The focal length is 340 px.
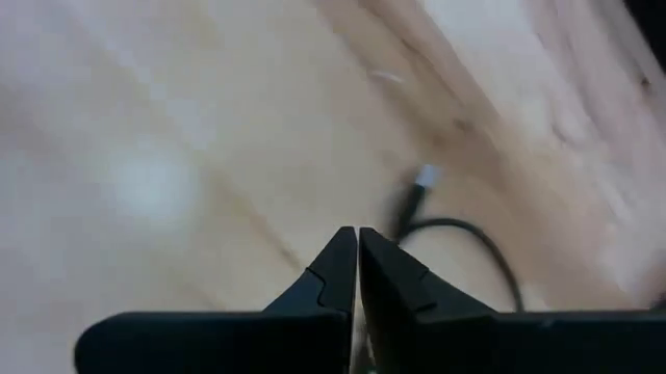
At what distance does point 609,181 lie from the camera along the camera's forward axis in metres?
0.21

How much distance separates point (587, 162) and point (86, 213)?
283 mm

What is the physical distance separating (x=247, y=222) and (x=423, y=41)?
13.6 centimetres

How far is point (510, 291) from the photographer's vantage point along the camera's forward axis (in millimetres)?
207

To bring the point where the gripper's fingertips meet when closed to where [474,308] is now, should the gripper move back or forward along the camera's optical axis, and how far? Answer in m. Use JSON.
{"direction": "back", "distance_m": 0.050}

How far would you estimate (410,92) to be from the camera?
18.5 cm

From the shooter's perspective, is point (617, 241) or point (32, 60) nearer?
point (32, 60)

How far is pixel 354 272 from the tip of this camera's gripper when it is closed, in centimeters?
3.6

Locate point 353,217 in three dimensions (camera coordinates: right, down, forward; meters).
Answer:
(0.012, 0.018, 0.186)

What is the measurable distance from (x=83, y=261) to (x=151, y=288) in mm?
34

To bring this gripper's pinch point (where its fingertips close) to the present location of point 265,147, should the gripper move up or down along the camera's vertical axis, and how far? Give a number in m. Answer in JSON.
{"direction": "up", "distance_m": 0.038}

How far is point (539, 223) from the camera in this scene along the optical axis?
20.6cm

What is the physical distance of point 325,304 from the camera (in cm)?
6.0

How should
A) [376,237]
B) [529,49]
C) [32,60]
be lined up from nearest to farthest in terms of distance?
[376,237]
[32,60]
[529,49]

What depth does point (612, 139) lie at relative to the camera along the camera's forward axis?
209mm

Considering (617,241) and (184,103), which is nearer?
(184,103)

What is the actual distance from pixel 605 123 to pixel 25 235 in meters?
0.33

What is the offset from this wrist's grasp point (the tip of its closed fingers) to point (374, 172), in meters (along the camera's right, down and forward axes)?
(0.013, -0.025, 0.076)

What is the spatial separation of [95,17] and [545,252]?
10.90 inches

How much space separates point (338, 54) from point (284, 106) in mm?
39

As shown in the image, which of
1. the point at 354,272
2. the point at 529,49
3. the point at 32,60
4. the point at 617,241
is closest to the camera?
the point at 354,272

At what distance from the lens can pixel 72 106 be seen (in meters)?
0.16

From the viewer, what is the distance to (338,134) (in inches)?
7.09

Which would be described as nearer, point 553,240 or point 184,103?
point 184,103

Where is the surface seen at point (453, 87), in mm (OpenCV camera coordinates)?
(69, -55, 189)

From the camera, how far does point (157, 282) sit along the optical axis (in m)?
0.17

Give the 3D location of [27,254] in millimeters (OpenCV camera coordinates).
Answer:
(-145, 33, 160)
